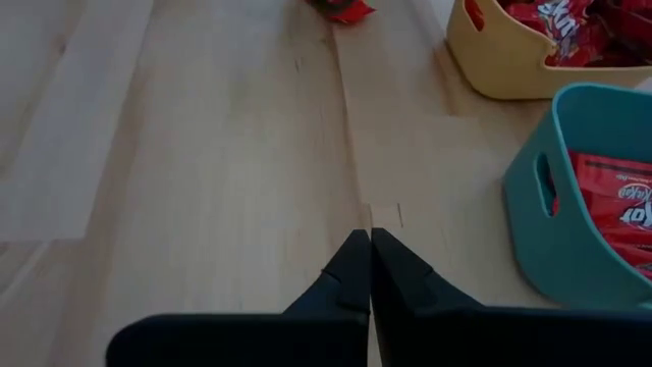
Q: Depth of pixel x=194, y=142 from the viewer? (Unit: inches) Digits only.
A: 7.6
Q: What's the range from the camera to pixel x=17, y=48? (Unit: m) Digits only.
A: 0.216
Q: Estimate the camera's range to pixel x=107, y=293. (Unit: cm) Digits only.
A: 14.7
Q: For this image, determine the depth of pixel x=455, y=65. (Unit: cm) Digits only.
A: 25.4
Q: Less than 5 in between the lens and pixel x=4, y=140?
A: No.
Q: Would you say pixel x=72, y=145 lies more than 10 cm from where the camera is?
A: Yes.
